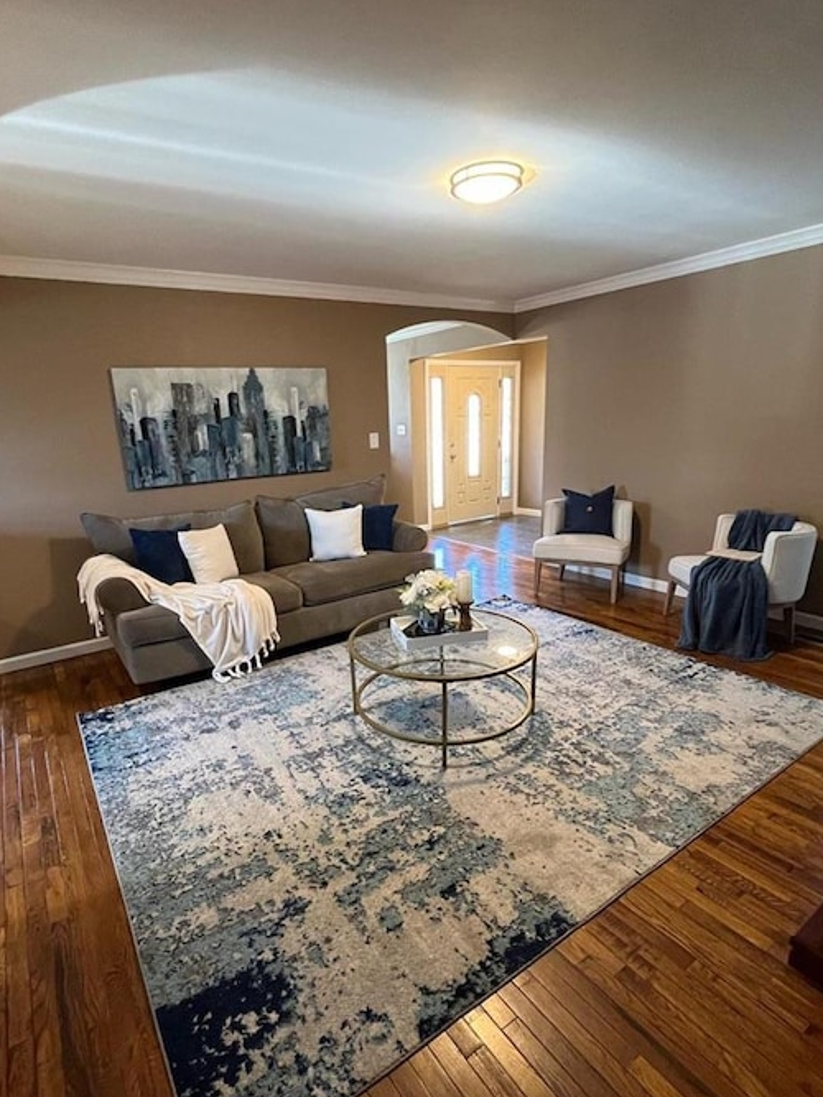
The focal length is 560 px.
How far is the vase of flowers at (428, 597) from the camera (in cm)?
258.4
